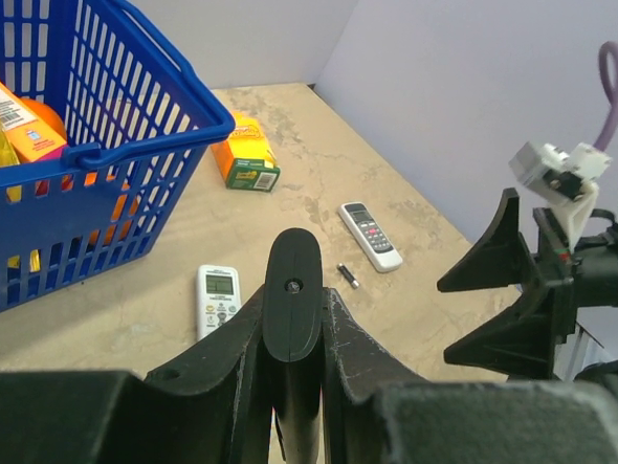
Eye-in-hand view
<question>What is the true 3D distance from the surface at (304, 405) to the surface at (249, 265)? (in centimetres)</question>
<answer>roughly 43.1 centimetres</answer>
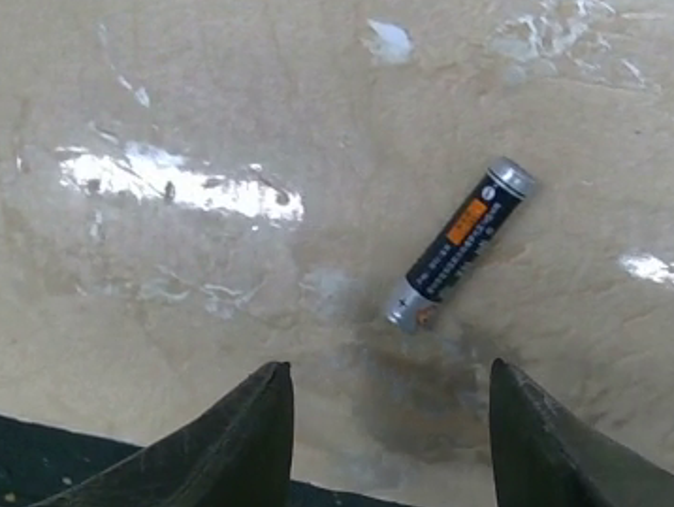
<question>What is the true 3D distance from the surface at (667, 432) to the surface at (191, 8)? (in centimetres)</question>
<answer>roughly 14.1 centimetres</answer>
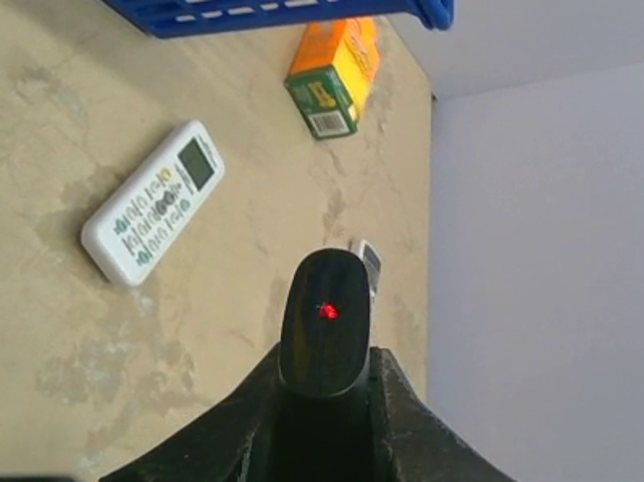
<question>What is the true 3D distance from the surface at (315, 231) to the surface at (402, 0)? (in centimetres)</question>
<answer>roughly 31.1 centimetres</answer>
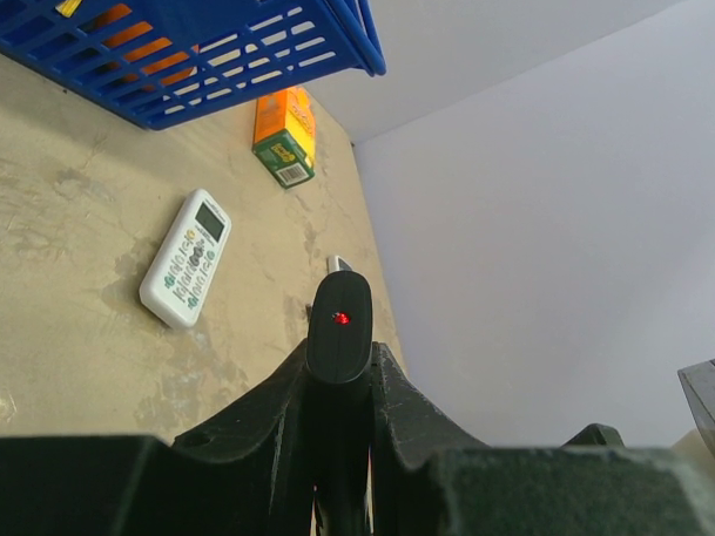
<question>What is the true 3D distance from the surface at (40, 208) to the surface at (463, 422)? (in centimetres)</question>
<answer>roughly 72.9 centimetres</answer>
